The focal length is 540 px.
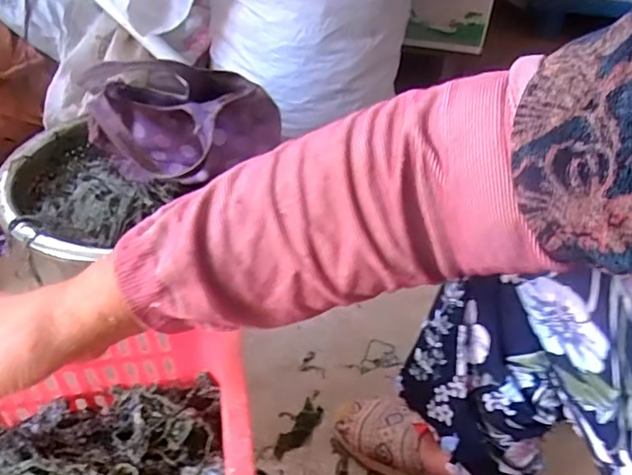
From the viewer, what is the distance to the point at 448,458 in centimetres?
55.7

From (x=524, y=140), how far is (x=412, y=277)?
99 mm

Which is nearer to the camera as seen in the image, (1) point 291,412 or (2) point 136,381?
(2) point 136,381

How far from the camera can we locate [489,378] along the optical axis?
0.43 metres

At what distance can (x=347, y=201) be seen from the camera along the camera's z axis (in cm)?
25.9

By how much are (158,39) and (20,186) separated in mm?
352

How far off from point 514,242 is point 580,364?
0.17 m

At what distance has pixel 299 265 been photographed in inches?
10.75

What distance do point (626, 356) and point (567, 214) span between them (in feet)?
0.60

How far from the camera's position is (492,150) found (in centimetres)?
22.5

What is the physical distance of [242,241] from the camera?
27.1 centimetres

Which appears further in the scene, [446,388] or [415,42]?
[415,42]

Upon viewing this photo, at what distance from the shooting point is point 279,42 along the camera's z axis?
36.57 inches

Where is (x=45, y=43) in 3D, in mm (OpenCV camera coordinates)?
(-502, -359, 1004)

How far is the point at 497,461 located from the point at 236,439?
29.2cm

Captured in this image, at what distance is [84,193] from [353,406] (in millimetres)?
495

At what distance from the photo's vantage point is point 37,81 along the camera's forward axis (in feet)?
3.32

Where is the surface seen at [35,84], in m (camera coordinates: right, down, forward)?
(-0.526, -0.287, 1.015)

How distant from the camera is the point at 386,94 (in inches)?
41.59

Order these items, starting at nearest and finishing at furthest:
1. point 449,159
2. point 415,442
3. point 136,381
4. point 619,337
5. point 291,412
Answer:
point 449,159 < point 619,337 < point 136,381 < point 415,442 < point 291,412

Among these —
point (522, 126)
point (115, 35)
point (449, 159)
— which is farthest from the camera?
point (115, 35)

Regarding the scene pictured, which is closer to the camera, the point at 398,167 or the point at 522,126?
the point at 522,126

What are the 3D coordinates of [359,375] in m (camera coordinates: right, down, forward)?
(0.060, 0.190, 0.745)
